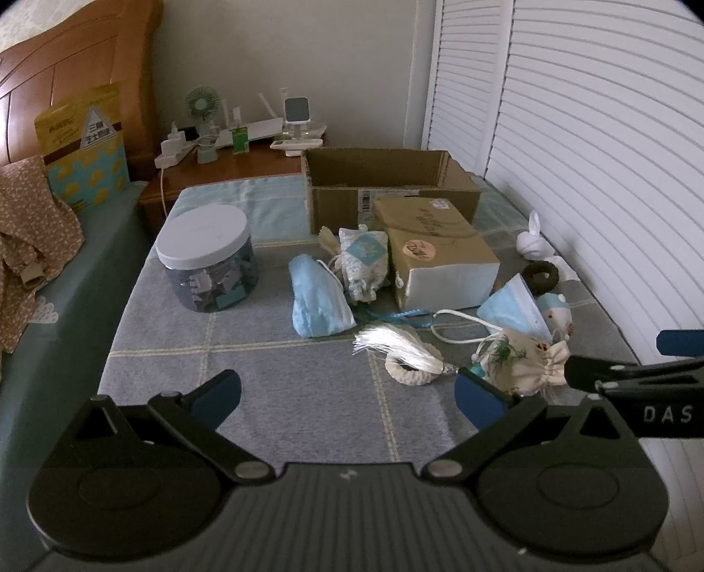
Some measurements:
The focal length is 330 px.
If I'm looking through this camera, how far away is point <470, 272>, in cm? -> 28.8 centimetres, roughly.
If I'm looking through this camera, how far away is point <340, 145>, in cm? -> 102.8 centimetres, roughly.
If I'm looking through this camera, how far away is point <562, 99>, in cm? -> 34.4 centimetres, roughly.
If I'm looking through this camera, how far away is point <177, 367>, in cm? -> 26.3 centimetres, roughly.
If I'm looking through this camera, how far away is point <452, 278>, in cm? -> 28.9 centimetres, roughly.
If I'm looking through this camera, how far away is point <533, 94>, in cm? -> 40.8 centimetres, roughly.
